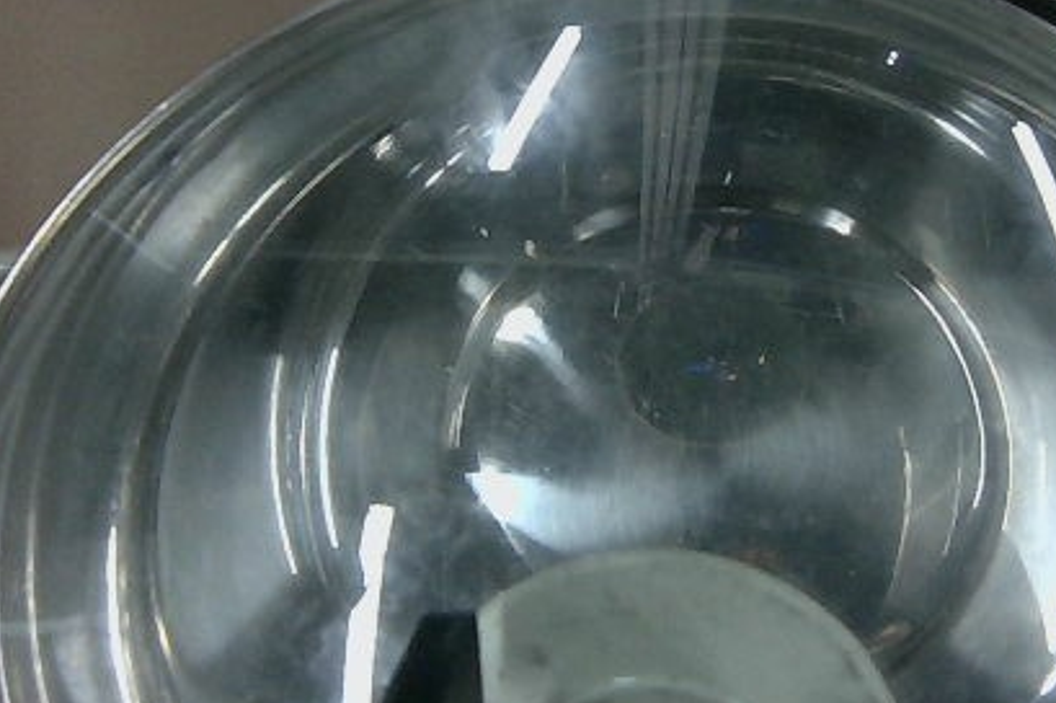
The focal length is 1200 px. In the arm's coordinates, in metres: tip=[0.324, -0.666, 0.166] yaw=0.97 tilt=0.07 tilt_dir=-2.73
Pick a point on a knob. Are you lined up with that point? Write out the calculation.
Knob: at (677, 688)
Where the gripper would land: (770, 652)
Offset right in the image ≈ -0.011 m
Offset up in the image ≈ 0.001 m
Image right, in the arm's axes = (cos(yaw), sin(yaw)) = (cos(0.97), sin(0.97)) = (0.565, 0.825)
Image up, in the arm's axes = (-sin(yaw), cos(yaw)) = (-0.825, 0.565)
Move = offset right × image right + offset up × image up = -0.011 × (0.565, 0.825) + 0.001 × (-0.825, 0.565) = (-0.007, -0.009) m
Goal = tip + move = (0.324, -0.666) + (-0.007, -0.009) = (0.317, -0.675) m
Distance to move = √((-0.007)² + (-0.009)²) = 0.011 m
Lined up (within 0.02 m)? 0.011 < 0.02, so yes
